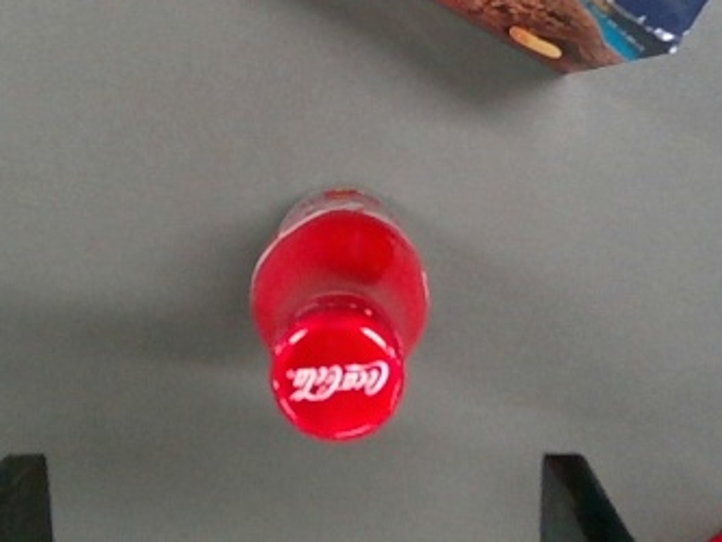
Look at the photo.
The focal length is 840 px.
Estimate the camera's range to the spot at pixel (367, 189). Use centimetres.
I'd say 34.8 cm.

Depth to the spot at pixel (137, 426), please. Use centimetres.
Somewhere near 36.2 cm.

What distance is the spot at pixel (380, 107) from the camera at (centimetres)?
Estimated at 34.2 cm.

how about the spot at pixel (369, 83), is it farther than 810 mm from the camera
no

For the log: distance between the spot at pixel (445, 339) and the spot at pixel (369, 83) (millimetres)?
Around 112 mm, point to point.

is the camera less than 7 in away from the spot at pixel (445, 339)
no

